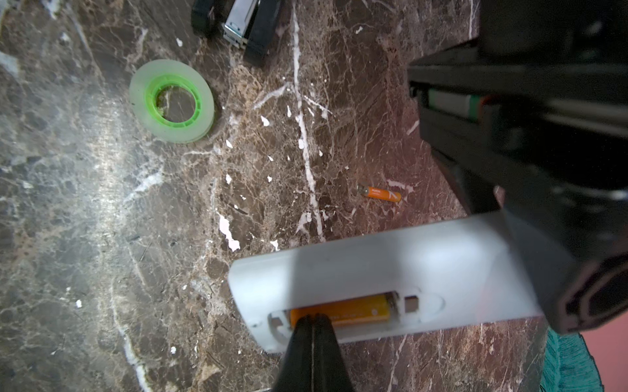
> Name the horizontal side of the battery at [343, 310], as seen in the picture, where the gripper is.
left
> Is the gripper situated to the left of the remote at [391, 272]? Return a boolean.
True
> up or down in the image to move the gripper away from the remote at [391, 272]?
down
